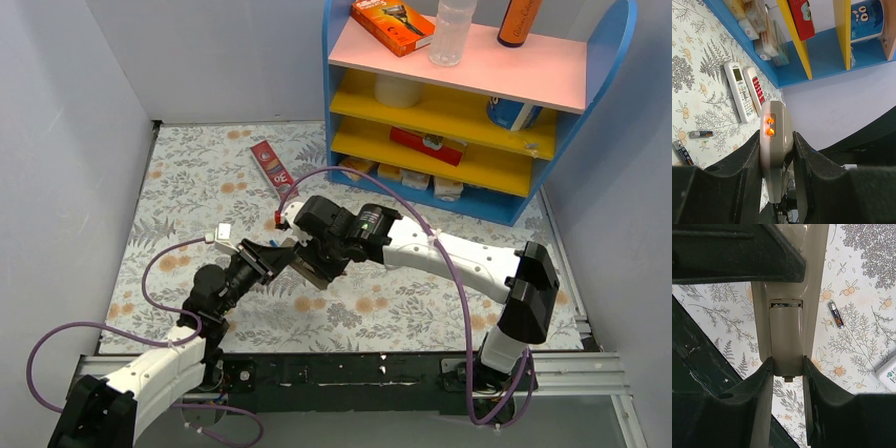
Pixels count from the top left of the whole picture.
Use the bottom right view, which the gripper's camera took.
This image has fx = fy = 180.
Before I do anything, I need to know how wide the smooth cover at pixel (x=787, y=333) is. [millimetres] Roughly is fine. Tell me briefly. -> About 23 mm.
Tell me the actual length of the smooth cover at pixel (x=787, y=333). [millimetres] Roughly is fine. Answer in a sentence. -> It measures roughly 53 mm.
Along the viewing direction, how far away is the smooth cover at pixel (x=787, y=333)? [millimetres] Roughly is fine. Tell me briefly. -> About 136 mm from the camera.
